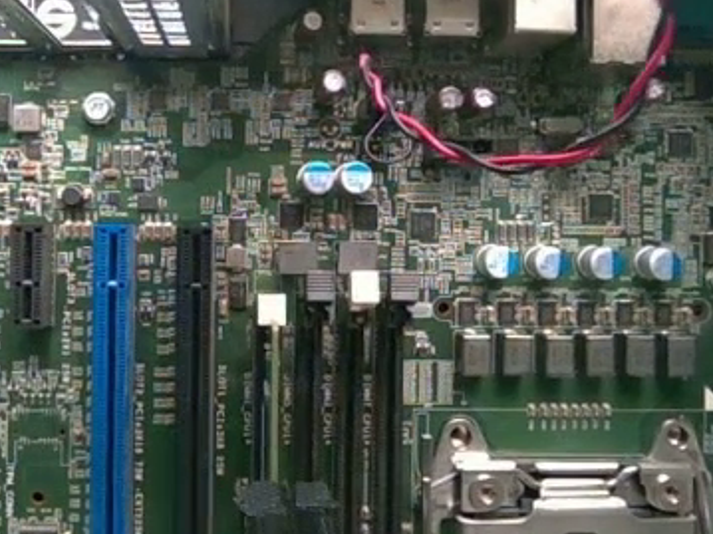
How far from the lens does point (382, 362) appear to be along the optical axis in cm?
20.3

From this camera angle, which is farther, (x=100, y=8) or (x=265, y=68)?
(x=265, y=68)

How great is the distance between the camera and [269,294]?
200 millimetres

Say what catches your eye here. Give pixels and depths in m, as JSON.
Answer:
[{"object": "socket", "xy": [574, 499], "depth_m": 0.209}]

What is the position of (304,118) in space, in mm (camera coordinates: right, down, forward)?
(-13, -39, 200)

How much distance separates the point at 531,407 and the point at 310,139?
0.089m

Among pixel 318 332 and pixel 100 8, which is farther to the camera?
pixel 318 332

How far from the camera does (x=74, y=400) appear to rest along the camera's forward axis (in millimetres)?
195

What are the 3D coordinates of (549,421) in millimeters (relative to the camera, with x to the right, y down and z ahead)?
(49, 39, 213)

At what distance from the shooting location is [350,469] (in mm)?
204

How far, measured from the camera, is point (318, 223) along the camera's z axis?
0.202m

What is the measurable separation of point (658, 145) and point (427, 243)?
0.066 m

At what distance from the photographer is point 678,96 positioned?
21.4 centimetres

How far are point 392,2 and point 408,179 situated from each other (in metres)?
0.045

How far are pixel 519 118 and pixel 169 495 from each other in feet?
0.434

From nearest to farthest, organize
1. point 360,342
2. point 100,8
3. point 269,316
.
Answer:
point 100,8, point 269,316, point 360,342

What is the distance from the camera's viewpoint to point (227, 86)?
0.645ft

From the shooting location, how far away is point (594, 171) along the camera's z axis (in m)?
0.212
